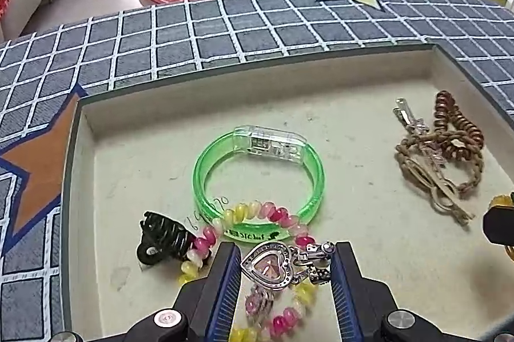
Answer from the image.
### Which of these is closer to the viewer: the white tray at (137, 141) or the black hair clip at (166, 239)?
the black hair clip

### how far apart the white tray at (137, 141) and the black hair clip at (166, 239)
around 10.2cm

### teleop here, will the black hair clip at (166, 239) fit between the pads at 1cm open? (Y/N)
N

